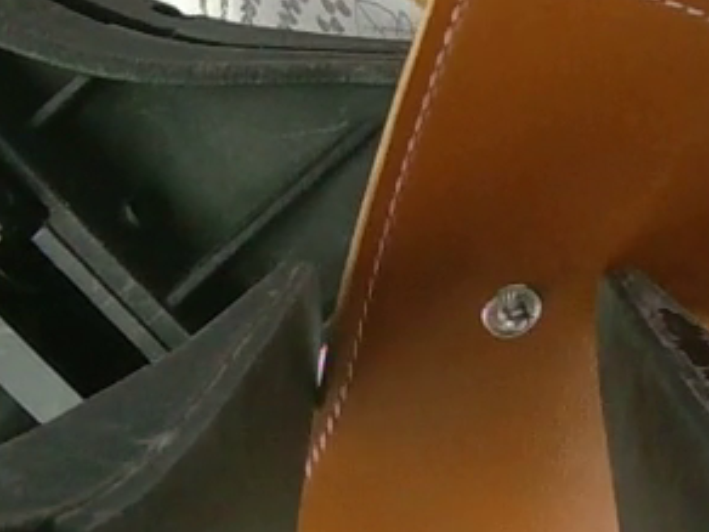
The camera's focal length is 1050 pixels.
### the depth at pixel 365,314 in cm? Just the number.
14.7

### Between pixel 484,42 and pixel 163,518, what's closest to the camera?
pixel 163,518

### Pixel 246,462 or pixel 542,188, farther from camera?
pixel 542,188

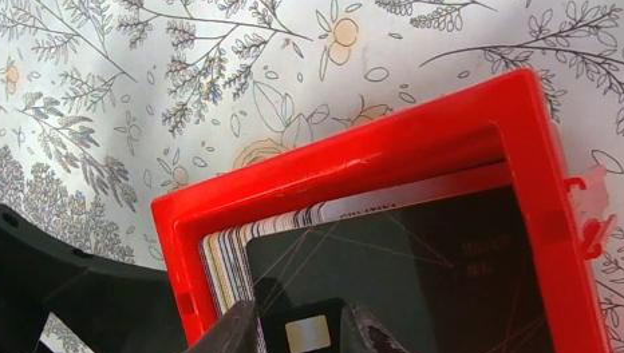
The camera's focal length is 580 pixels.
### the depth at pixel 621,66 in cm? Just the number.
18.4

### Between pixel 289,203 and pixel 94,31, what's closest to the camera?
pixel 289,203

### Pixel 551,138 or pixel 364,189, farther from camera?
pixel 364,189

